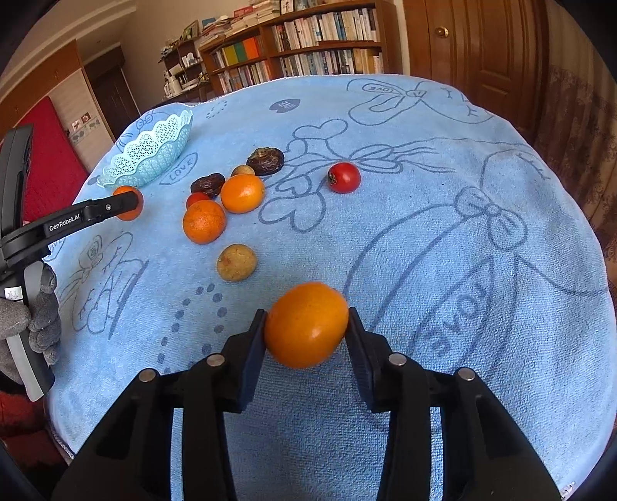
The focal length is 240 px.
**Question:** Suppose the robot picks up the large orange located at column 305, row 327, then the oval orange fruit located at column 204, row 220. Which way does its hand move between the picks, right or left?
**Answer:** left

**Question:** Would a left-to-right scan of this photo reach the large orange located at column 305, row 327 before the oval orange fruit located at column 204, row 220?
**Answer:** no

**Question:** If pixel rows were numbered from the bottom of the photo upward, which of the large orange located at column 305, row 327 or the oval orange fruit located at column 204, row 220 would sit on a lower-numbered row?
**Answer:** the large orange

